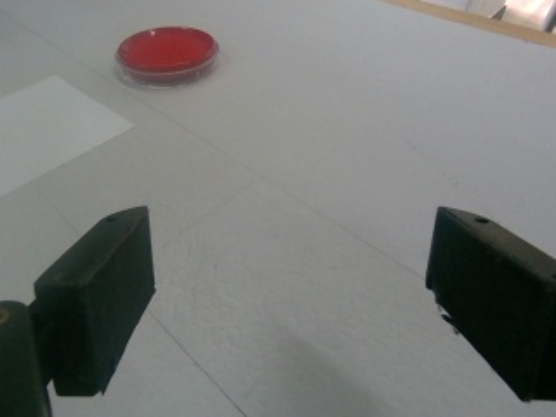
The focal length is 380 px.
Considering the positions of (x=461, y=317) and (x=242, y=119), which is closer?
(x=461, y=317)

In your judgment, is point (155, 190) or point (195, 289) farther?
point (155, 190)

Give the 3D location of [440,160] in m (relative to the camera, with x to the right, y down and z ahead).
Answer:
(0.095, -0.028, 0.226)

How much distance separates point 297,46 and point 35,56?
0.729 ft

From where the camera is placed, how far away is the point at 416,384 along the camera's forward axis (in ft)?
0.452

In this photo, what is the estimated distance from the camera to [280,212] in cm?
19.2

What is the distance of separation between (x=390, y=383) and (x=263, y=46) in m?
0.282

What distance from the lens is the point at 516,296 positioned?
0.071 meters

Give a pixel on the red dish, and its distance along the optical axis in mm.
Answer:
(169,52), 287 mm

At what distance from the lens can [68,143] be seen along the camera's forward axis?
0.738 ft

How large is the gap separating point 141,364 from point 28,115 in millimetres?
199

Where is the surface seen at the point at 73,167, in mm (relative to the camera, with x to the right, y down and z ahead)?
(-117, -23, 209)

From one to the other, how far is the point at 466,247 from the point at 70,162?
0.209 metres

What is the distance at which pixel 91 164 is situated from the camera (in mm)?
212

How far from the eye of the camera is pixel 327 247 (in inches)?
7.03

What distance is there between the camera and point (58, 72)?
0.938ft

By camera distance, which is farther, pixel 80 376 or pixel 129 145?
pixel 129 145

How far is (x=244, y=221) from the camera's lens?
18.7 centimetres
